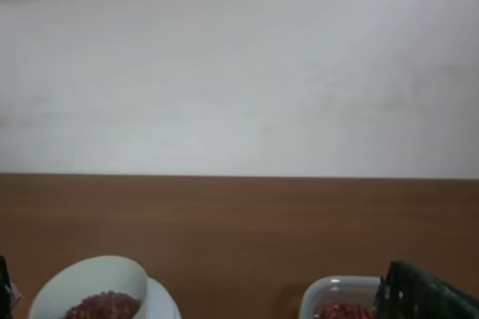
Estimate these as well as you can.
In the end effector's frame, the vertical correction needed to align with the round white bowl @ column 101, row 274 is 10 inches down.
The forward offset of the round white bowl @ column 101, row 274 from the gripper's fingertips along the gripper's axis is 10 inches.
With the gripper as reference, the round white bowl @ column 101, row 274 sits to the left.
